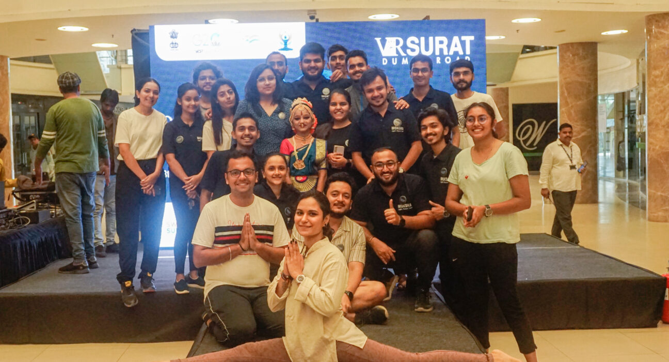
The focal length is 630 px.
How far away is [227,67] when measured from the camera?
6.55 metres

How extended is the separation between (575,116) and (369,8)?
5869 millimetres

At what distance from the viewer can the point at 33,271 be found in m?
5.57

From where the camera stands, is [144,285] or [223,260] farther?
[144,285]

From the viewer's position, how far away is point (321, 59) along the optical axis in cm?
495

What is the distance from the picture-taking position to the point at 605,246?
7.63m

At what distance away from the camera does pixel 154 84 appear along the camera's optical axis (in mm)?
4621

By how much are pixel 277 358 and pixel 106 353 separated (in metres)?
1.98

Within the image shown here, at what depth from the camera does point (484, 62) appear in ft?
21.0

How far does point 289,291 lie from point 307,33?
415 centimetres

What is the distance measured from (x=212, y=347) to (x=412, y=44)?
13.3 feet

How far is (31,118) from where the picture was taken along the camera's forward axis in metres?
17.0

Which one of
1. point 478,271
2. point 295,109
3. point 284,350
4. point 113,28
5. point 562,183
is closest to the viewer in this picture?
point 284,350

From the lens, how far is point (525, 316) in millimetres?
3545

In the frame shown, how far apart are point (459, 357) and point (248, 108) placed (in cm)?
247

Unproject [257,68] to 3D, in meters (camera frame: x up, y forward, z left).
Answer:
(0.83, 4.64, 0.57)

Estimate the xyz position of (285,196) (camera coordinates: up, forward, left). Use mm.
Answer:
(-107, 4270, 331)

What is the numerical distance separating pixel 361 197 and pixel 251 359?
154 cm

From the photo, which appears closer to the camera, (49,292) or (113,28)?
(49,292)

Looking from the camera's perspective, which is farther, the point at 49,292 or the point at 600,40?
the point at 600,40

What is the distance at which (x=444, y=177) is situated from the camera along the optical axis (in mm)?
4258

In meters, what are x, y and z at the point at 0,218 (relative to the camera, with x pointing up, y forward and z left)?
(-0.36, 6.09, 3.23)

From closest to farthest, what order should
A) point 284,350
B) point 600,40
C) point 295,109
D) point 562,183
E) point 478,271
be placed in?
point 284,350, point 478,271, point 295,109, point 562,183, point 600,40
